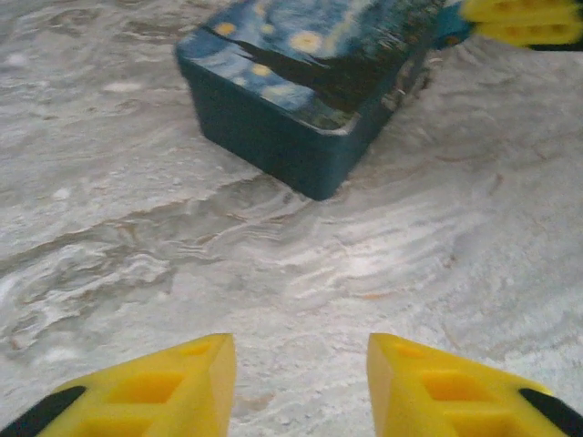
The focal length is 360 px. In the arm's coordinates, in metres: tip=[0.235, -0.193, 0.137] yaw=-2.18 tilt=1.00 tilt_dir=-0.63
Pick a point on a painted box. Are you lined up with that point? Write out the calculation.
Painted box: pixel (298, 81)
Spot straight below the gripper: (295, 398)
Error right in the picture: about 0.000 m
Error up in the picture: about 0.164 m
Picture right, in the arm's axes = (cos(yaw), sin(yaw)) = (cos(-2.18), sin(-2.18)) = (-0.572, -0.820)
Picture up, in the arm's axes = (-sin(yaw), cos(yaw)) = (0.820, -0.572)
Move = error right * picture right + error up * picture up = 0.000 * (-0.572, -0.820) + 0.164 * (0.820, -0.572) = (0.134, -0.094) m
Target = tip + move = (0.235, -0.193) + (0.134, -0.094) = (0.369, -0.287) m
Length of the move = sqrt(0.134^2 + (-0.094)^2) = 0.164 m
Lined up (within 0.02 m)? 0.164 >= 0.02, so no
